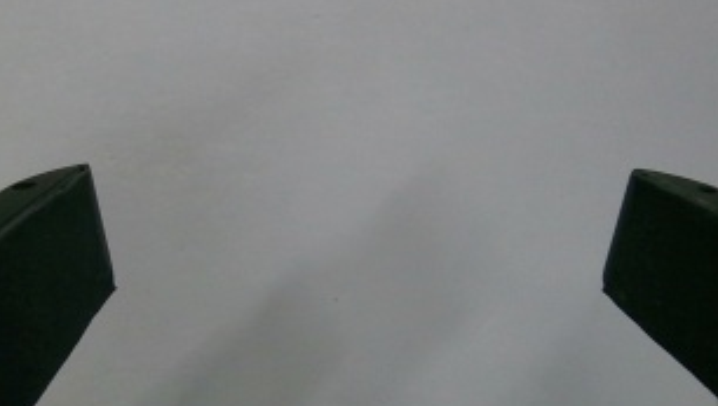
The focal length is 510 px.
What's the range from the camera to point x=268, y=393? [millimeters] Roughly is fine.
135

What is the distance between point x=268, y=393 and point x=402, y=289, measured point to point? [millimeters] Roughly is fine.
49

What depth would a depth sensor at the camera report for point x=163, y=308? [millimeters] Roughly is fine.
141

Determine the distance from point x=407, y=17 to point x=73, y=221. [millimeters] Roughly is fine.
162

